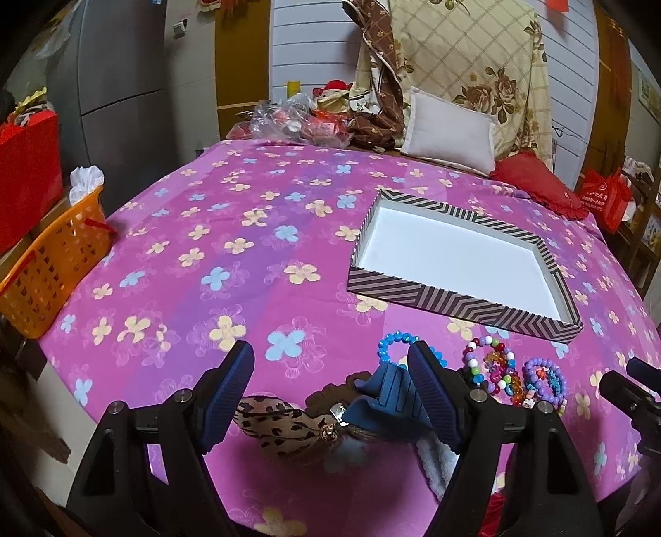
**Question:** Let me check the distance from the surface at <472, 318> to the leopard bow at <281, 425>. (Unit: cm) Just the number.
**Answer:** 22.9

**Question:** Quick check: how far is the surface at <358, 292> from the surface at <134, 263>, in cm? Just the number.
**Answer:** 34.3

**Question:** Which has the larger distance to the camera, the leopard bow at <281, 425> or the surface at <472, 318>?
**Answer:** surface at <472, 318>

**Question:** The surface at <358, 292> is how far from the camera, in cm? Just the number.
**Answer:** 28.5

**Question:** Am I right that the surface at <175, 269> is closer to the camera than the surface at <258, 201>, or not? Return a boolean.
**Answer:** True

